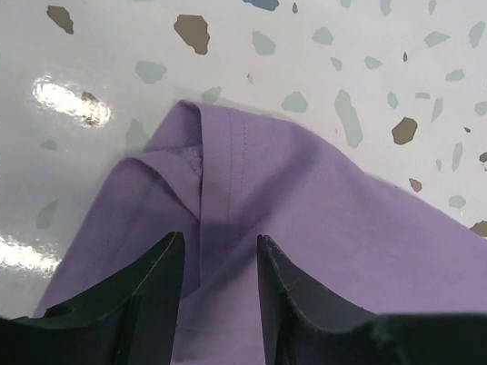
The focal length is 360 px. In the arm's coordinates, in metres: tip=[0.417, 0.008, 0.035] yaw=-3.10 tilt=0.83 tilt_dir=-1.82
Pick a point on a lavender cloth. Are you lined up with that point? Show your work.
Lavender cloth: pixel (224, 176)
Going straight down, the gripper lands at: (209, 233)
Gap right in the picture ≈ 0.006 m
Gap up in the picture ≈ 0.027 m
Picture right, in the arm's axes = (cos(yaw), sin(yaw)) = (cos(-3.10), sin(-3.10)) = (-0.999, -0.042)
Picture up, in the arm's axes = (-sin(yaw), cos(yaw)) = (0.042, -0.999)
Move = gap right * picture right + gap up * picture up = 0.006 * (-0.999, -0.042) + 0.027 * (0.042, -0.999) = (-0.005, -0.027) m
Target = tip + move = (0.417, 0.008) + (-0.005, -0.027) = (0.412, -0.019) m
Length of the move = sqrt((-0.005)^2 + (-0.027)^2) = 0.027 m
Lined up (within 0.02 m)? 0.027 >= 0.02, so no
